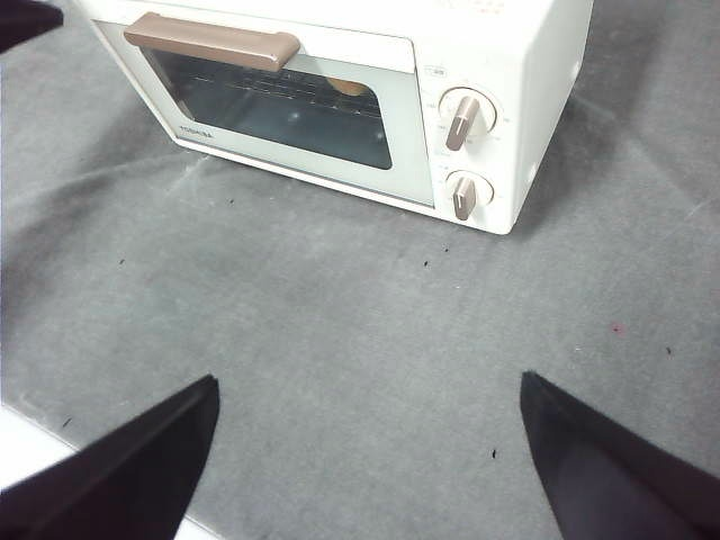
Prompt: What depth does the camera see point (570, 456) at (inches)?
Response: 3.8 in

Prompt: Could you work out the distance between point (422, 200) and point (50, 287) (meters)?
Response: 0.378 m

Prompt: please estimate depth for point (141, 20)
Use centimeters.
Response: 36.8 cm

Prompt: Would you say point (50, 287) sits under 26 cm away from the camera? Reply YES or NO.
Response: NO

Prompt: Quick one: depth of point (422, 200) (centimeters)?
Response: 42.8 cm

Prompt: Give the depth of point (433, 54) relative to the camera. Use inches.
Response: 11.5 in

